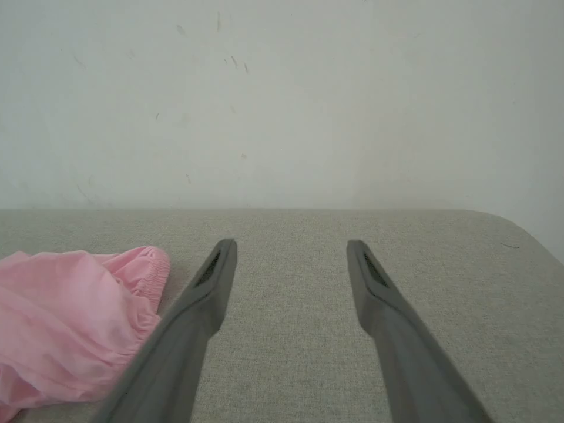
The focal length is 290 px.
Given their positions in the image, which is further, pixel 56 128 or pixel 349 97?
pixel 56 128

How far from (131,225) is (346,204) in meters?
0.392

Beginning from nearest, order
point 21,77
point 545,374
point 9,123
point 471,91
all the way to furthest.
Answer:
point 545,374
point 471,91
point 21,77
point 9,123

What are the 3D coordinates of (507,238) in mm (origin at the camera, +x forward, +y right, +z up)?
(378, 307, -37)

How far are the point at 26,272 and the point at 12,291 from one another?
0.71 inches

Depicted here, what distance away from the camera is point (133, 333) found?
8.79 inches

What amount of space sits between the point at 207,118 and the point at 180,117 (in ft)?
0.171

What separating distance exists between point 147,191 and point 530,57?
73.5 centimetres

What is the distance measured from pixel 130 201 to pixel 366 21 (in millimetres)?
583

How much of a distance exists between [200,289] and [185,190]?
57.2cm

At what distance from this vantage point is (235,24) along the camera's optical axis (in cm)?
44.3

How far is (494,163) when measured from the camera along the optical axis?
1.677ft

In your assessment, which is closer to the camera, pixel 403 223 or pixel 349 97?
pixel 403 223

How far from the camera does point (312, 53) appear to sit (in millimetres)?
452

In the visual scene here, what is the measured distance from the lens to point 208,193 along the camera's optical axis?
62.1 centimetres

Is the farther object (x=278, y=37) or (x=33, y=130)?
(x=33, y=130)

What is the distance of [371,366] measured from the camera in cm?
22.2

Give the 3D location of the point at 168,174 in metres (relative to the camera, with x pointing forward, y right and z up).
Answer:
(0.607, -0.235, 0.077)

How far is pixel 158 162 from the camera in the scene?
596mm

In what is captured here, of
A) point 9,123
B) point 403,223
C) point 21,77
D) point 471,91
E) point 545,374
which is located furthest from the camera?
point 9,123

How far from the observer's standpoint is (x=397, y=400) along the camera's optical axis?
6.2cm

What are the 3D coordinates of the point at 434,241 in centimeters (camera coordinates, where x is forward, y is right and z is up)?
(36.8, 19.8, -4.0)

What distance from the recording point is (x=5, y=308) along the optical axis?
19.9cm
